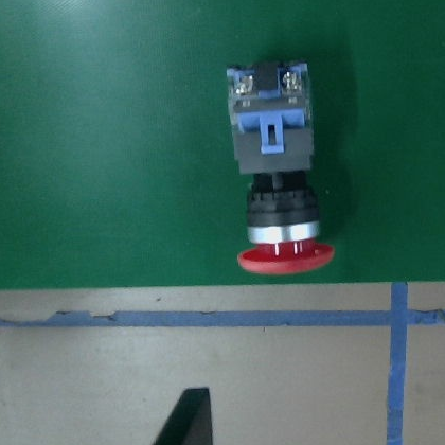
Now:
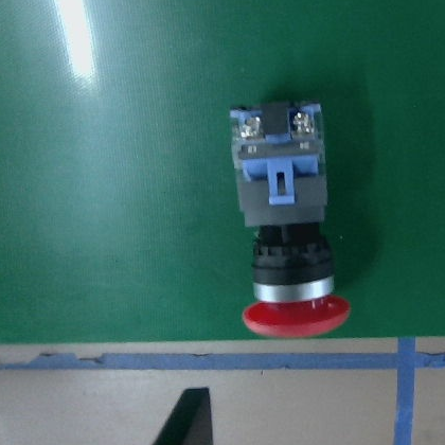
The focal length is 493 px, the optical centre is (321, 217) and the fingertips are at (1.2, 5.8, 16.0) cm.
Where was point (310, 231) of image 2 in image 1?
[298, 179]
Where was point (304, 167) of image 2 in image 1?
[292, 120]
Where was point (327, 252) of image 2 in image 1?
[313, 199]
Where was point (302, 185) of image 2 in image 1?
[290, 136]
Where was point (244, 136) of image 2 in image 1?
[238, 92]
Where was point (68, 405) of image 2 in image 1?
[82, 360]
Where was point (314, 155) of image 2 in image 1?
[301, 109]
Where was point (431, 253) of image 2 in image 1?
[417, 204]
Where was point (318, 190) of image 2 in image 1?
[305, 140]
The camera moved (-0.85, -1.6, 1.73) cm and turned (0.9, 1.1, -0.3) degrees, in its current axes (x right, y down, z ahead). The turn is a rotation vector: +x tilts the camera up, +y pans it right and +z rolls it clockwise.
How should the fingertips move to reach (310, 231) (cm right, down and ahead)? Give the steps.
In image 1: (298, 179)
Lens distortion: small
Corrected for the turn = (298, 179) rotated by (-0.9, -1.1, 0.3) degrees = (289, 187)
Parallax in y = 187 - 231 = -44 px
Pixels from centre = 187 - 217 = -30 px
Depth = (focal length * move down - pixels from centre * move ahead) / parallax = (493 * (-1.6) - (-30) * 1.73) / (-44) = (-788.8 - (-51.9)) / (-44) = -736.9 / (-44) = 16.7 cm
Right of the camera = (x - centre x) * depth / focal length = (310 - 321) * 16.7 / 493 = -0.4 cm
Down from the camera = (y - centre y) * depth / focal length = (231 - 217) * 16.7 / 493 = 0.5 cm
Offset = (right, down, depth) - fingertips = (-0.4, 0.5, 16.7) - (1.2, 5.8, 16.0) = (-1.6, -5.3, 0.7) cm
If I closed now, would that point be between the fingertips? no
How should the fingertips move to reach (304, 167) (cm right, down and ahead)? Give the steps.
In image 1: (292, 120)
Lens distortion: small
Corrected for the turn = (292, 120) rotated by (-0.9, -1.1, 0.3) degrees = (283, 128)
Parallax in y = 128 - 167 = -39 px
Pixels from centre = 128 - 217 = -89 px
Depth = (focal length * move down - pixels from centre * move ahead) / parallax = (493 * (-1.6) - (-89) * 1.73) / (-39) = (-788.8 - (-153.97)) / (-39) = -634.83 / (-39) = 16.3 cm
Right of the camera = (x - centre x) * depth / focal length = (304 - 321) * 16.3 / 493 = -0.6 cm
Down from the camera = (y - centre y) * depth / focal length = (167 - 217) * 16.3 / 493 = -1.7 cm
Offset = (right, down, depth) - fingertips = (-0.6, -1.7, 16.3) - (1.2, 5.8, 16.0) = (-1.8, -7.5, 0.3) cm
If I closed now, would that point be between the fingertips? no
